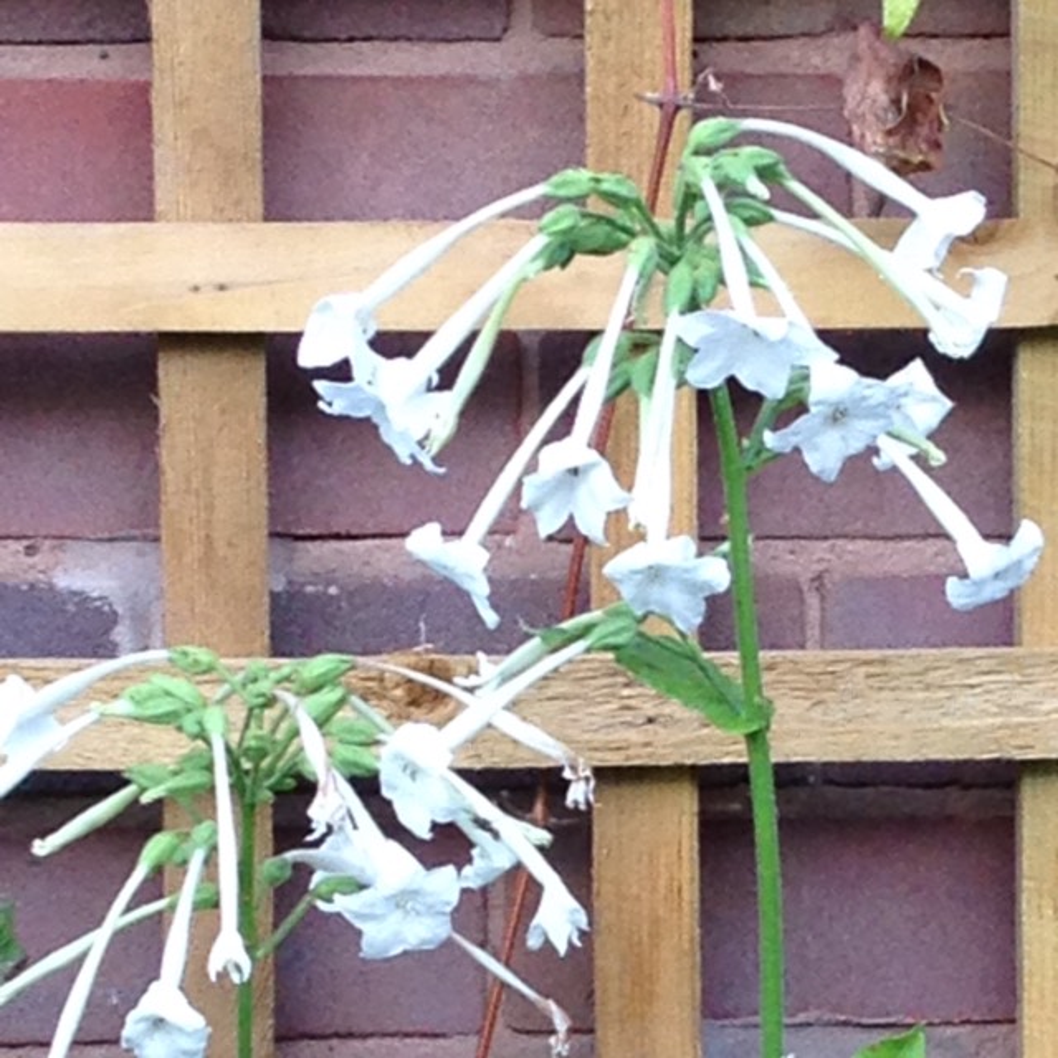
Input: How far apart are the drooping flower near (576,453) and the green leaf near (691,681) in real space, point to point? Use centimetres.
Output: Approx. 12.2 cm.
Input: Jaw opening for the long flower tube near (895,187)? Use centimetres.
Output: Approx. 2.4 cm.
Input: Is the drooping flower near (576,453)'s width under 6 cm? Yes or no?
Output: Yes.
